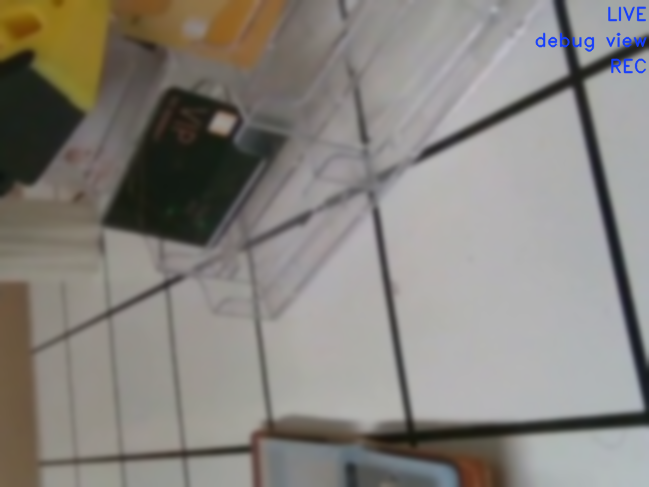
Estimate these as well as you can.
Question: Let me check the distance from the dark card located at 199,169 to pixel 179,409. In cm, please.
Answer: 18.9 cm

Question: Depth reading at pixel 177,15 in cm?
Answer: 28.3 cm

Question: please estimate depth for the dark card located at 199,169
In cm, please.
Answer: 32.5 cm

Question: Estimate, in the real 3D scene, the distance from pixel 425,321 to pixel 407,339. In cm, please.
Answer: 1.2 cm

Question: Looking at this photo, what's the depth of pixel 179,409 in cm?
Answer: 46.0 cm

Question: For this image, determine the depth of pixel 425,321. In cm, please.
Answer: 29.2 cm

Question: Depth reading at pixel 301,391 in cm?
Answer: 35.6 cm

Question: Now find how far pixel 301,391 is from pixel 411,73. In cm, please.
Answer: 14.9 cm

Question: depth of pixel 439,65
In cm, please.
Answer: 28.3 cm

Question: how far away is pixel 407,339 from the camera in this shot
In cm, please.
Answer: 29.9 cm

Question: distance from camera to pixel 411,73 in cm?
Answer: 29.5 cm

